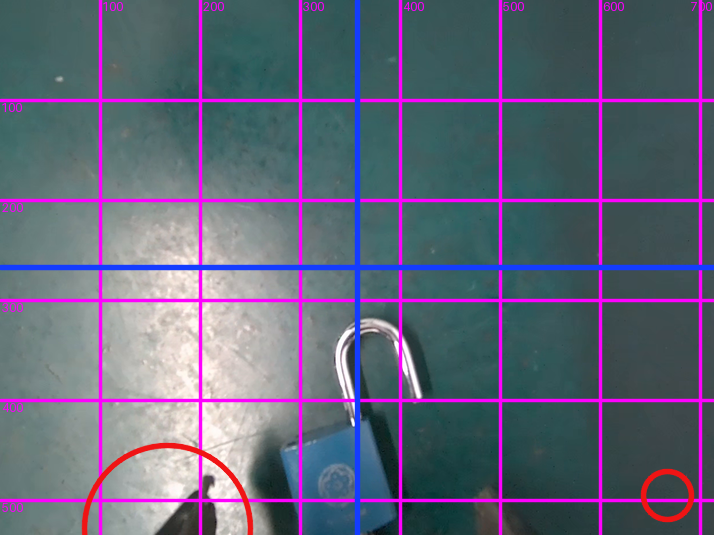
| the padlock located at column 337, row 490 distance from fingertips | 0.5 cm |
